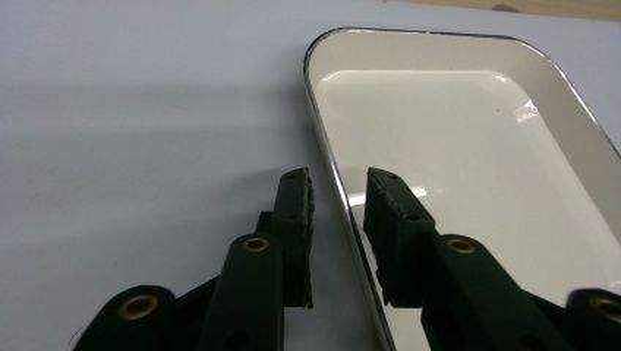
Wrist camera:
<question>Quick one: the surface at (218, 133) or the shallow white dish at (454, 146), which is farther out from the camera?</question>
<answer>shallow white dish at (454, 146)</answer>
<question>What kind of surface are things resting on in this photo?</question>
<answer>A plain, pale flat surface</answer>
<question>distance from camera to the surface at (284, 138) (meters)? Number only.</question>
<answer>0.129</answer>
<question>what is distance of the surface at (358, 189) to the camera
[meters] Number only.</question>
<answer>0.128</answer>
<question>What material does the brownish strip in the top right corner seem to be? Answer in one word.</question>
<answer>Wood</answer>
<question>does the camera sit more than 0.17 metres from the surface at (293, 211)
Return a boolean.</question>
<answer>false</answer>
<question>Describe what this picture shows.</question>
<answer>Two dark gripper fingers are positioned on either side of the rim of a shallow, off-white tray with a shiny dark edge.</answer>
